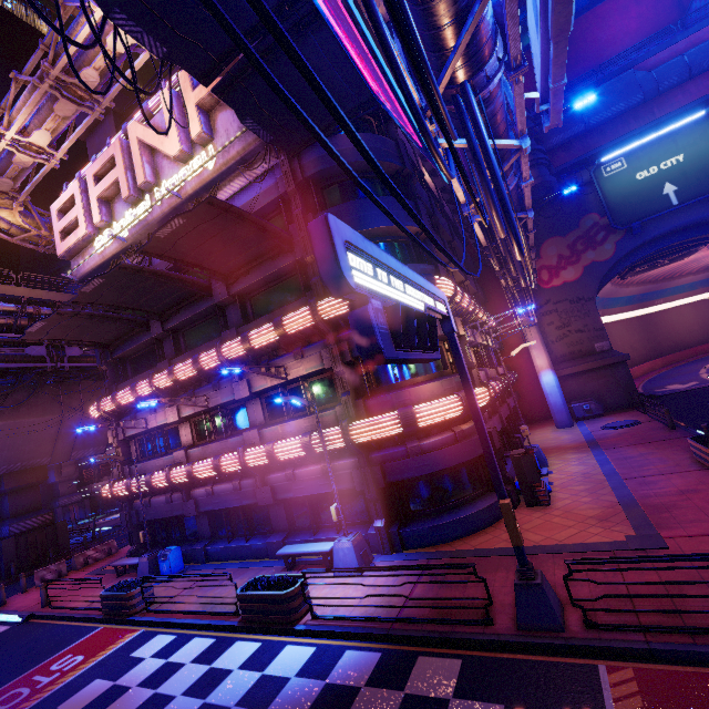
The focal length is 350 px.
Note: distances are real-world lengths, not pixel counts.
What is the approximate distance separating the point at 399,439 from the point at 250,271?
9712 millimetres

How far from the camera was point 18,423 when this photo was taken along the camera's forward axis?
26.4 m

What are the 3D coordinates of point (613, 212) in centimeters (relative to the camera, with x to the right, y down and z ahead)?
(1970, -1084, 2700)

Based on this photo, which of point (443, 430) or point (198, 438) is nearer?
point (443, 430)

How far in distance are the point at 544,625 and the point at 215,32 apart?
52.4ft

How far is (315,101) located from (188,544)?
20646 mm

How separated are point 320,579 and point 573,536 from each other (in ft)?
26.1

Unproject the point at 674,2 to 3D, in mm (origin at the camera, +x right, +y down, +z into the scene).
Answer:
(30766, -33858, 34125)

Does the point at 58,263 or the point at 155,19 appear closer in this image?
the point at 155,19

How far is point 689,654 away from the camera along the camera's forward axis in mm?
5750

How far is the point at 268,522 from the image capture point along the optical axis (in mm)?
16141

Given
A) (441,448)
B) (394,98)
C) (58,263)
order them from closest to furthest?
(394,98) < (441,448) < (58,263)

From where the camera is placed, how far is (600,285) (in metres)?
30.0

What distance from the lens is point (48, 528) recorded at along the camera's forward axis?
28188 millimetres

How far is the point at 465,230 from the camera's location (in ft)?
80.3

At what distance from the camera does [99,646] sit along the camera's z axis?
38.8 ft

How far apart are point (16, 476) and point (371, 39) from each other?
124ft

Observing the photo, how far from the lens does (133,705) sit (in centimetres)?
841

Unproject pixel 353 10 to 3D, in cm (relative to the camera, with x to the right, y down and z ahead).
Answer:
(-1, -524, 540)

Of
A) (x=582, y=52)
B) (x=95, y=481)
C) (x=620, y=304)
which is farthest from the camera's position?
(x=95, y=481)

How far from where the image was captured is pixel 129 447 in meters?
20.6

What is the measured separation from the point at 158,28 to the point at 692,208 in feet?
110

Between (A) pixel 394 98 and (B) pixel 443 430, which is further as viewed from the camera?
(B) pixel 443 430
